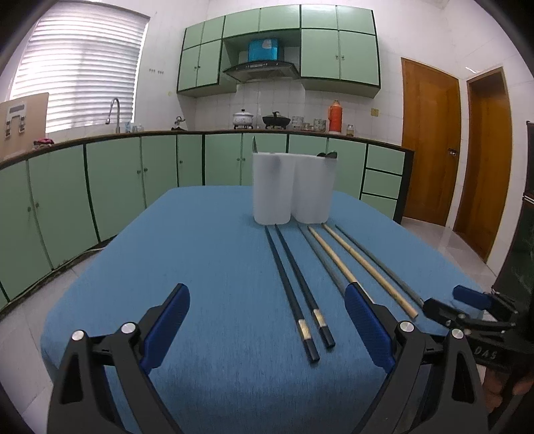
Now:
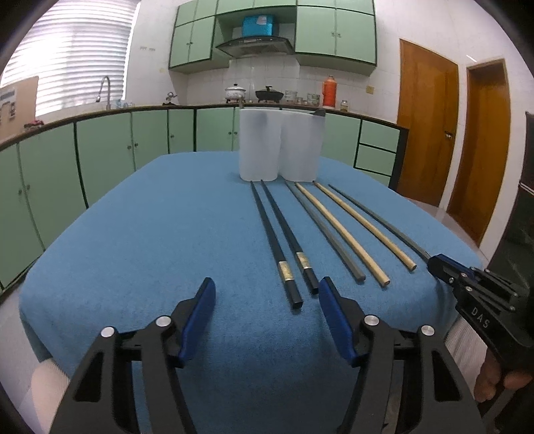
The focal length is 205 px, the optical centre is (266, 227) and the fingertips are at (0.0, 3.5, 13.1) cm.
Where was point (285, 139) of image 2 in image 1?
[297, 182]
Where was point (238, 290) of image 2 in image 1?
[263, 348]
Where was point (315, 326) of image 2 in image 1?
[329, 376]
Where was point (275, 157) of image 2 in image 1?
[288, 200]
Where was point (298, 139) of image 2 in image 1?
[311, 182]
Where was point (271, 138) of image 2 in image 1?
[284, 182]
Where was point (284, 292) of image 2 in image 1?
[303, 349]
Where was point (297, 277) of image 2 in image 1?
[314, 334]
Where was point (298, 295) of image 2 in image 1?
[315, 352]
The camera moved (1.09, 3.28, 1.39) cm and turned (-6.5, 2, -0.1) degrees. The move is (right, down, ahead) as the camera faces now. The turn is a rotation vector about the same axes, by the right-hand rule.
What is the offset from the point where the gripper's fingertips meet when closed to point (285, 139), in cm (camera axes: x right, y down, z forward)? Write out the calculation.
In image 1: (297, 182)
Lens distortion: too large to triangulate
Depth ≈ 31.9 cm
Right of the camera ≈ 3.0 cm
Down from the camera ≈ -14.7 cm
Offset = (right, down, depth) - fingertips = (3.0, -14.7, 31.9) - (0.0, 3.5, 13.1) = (3.0, -18.2, 18.8) cm
Would the fingertips close on that exact spot? no
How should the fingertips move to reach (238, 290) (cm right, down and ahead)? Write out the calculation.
In image 1: (263, 348)
Lens distortion: too large to triangulate
Depth ≈ 13.2 cm
Right of the camera ≈ -1.9 cm
Down from the camera ≈ 4.3 cm
Offset = (right, down, depth) - fingertips = (-1.9, 4.3, 13.2) - (0.0, 3.5, 13.1) = (-1.9, 0.8, 0.1) cm
Would the fingertips close on that exact spot? yes
